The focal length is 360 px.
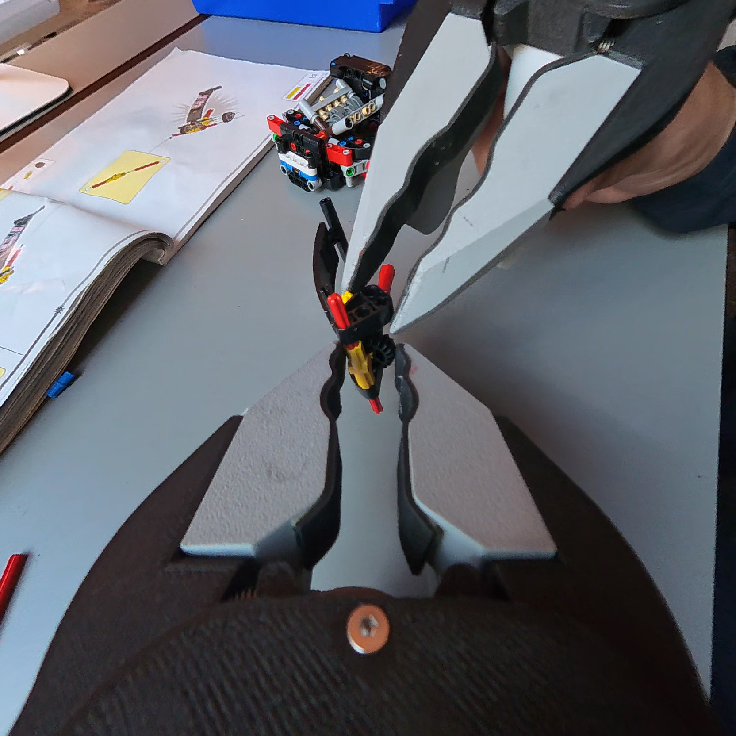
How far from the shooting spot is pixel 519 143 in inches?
4.48

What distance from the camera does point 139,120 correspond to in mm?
345

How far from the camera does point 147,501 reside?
7.1cm

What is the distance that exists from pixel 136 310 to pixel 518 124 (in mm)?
230

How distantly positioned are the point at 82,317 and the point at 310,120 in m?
0.209

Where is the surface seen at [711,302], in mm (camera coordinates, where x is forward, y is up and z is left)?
(199, 36, -192)

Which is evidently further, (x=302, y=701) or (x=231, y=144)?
(x=231, y=144)

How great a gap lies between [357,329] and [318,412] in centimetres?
4.2

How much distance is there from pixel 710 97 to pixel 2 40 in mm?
498

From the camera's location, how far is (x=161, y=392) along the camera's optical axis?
197 mm

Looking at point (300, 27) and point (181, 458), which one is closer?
point (181, 458)

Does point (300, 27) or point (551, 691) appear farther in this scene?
point (300, 27)

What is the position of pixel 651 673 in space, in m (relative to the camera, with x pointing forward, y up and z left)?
(0.047, -0.042, -0.039)

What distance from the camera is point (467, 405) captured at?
98 mm

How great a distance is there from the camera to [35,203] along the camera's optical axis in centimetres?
26.7

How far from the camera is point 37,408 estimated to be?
0.197 metres

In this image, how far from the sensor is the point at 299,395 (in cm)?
10.1

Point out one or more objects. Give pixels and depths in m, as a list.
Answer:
- open instruction booklet (85,212): 0.254 m
- grey table (544,368): 0.187 m
- partly built brick model (329,139): 0.269 m
